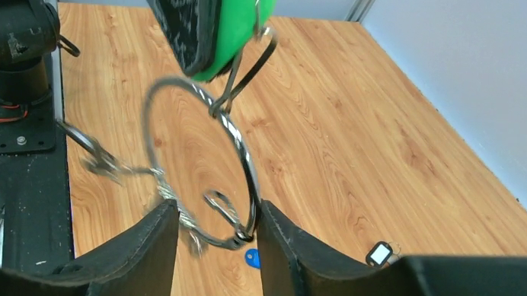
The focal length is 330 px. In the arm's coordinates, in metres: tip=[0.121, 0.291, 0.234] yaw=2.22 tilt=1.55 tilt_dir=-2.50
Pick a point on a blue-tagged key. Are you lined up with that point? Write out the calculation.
Blue-tagged key: pixel (249, 256)
Where the gripper would land if it went straight down: (205, 208)
Offset right in the picture ≈ 0.096 m
Offset up in the picture ≈ 0.079 m, ignoring height (the point only appears below the landing spot because of the viewpoint)
Picture right, in the arm's axes = (cos(yaw), sin(yaw)) = (cos(2.22), sin(2.22)) = (-0.605, 0.797)
Picture up, in the arm's axes = (-sin(yaw), cos(yaw)) = (-0.797, -0.605)
Move = offset right × picture right + offset up × picture up = 0.096 × (-0.605, 0.797) + 0.079 × (-0.797, -0.605) = (-0.121, 0.029) m
Target = tip + move = (0.121, 0.291) + (-0.121, 0.029) = (0.000, 0.320) m
Length of the move = √((-0.121)² + 0.029²) = 0.124 m
Lined up (within 0.02 m)? 0.124 ≥ 0.02, so no
